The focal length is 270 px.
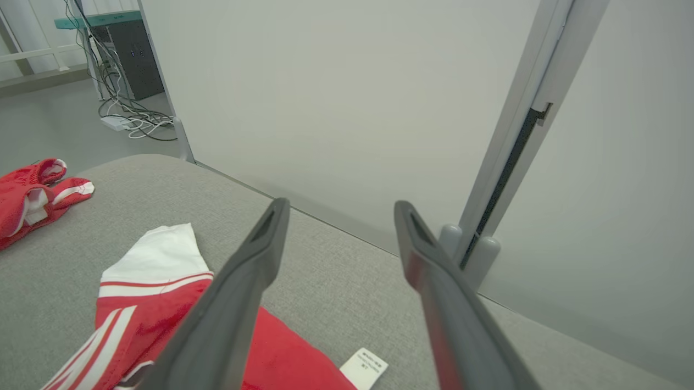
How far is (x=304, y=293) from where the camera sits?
0.265 meters

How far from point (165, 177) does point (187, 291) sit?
29.1cm

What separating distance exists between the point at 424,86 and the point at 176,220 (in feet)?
1.348

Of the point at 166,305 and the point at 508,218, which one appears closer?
the point at 166,305

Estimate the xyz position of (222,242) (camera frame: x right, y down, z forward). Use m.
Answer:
(-0.146, 0.056, 0.314)

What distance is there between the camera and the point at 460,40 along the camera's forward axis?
1.227ft

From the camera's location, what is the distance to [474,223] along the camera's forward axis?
0.511 metres

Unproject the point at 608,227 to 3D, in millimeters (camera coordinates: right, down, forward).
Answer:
(390, 48, 390)

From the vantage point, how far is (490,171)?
0.447m

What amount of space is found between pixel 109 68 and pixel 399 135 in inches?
81.11

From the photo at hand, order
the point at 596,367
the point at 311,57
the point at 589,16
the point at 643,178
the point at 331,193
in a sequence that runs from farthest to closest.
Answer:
the point at 331,193
the point at 311,57
the point at 643,178
the point at 589,16
the point at 596,367

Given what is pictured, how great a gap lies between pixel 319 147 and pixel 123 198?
0.376 m

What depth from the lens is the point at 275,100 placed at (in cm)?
63.0

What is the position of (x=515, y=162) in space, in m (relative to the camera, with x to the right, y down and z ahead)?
(0.267, -0.052, 0.426)

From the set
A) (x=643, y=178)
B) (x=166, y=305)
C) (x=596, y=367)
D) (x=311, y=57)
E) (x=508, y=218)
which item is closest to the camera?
(x=166, y=305)

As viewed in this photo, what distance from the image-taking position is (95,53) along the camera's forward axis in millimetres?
1554

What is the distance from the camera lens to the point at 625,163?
1.128ft

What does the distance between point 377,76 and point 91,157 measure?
4.653ft

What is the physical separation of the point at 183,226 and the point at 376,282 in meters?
0.226

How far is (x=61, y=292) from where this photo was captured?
0.809ft

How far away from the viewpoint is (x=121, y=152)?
1.198 meters

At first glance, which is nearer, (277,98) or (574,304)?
(574,304)

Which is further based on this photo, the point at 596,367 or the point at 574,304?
the point at 574,304
